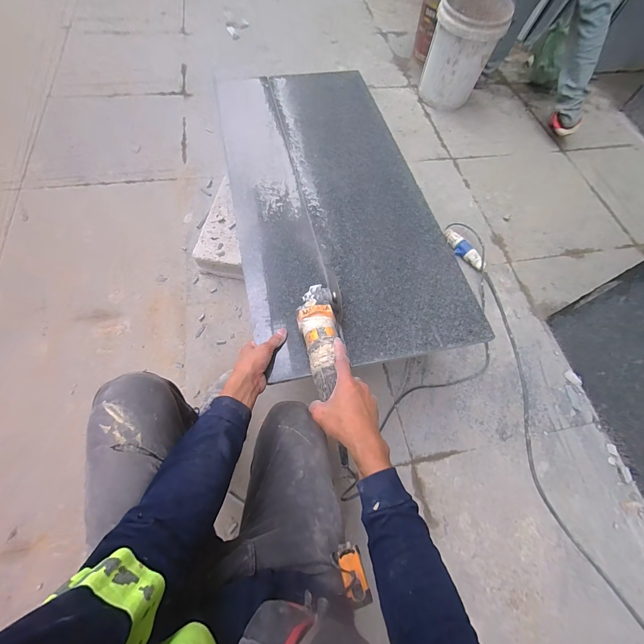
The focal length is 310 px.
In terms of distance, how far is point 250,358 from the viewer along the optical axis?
1.768 ft

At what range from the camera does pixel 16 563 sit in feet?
2.36

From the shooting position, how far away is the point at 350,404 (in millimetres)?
430

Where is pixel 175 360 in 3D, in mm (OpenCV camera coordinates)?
(-455, 119, 949)

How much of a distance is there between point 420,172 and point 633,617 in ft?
5.27

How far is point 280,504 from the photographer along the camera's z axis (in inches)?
20.58

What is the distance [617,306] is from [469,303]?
536 millimetres

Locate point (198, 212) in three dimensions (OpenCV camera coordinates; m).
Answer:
(-0.495, -0.438, 1.219)

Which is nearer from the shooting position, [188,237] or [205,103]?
[188,237]

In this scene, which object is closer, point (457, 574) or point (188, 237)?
point (457, 574)

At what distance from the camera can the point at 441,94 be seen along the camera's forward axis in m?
1.60

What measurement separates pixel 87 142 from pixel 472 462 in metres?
1.90

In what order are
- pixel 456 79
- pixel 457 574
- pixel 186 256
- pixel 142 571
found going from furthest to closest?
pixel 456 79
pixel 186 256
pixel 457 574
pixel 142 571

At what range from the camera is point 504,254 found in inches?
48.57

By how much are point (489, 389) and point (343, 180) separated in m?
0.78

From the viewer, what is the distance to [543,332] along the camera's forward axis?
1.08 meters

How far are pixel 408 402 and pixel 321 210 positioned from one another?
0.62m

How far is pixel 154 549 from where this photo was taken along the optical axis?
31.0 cm

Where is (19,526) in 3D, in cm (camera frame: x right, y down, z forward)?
(-74.1, 50.0, 74.8)

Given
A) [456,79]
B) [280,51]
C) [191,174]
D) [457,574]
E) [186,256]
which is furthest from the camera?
[280,51]

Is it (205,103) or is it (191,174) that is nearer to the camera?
(191,174)

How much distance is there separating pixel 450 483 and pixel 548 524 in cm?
26.9

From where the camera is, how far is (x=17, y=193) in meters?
1.15
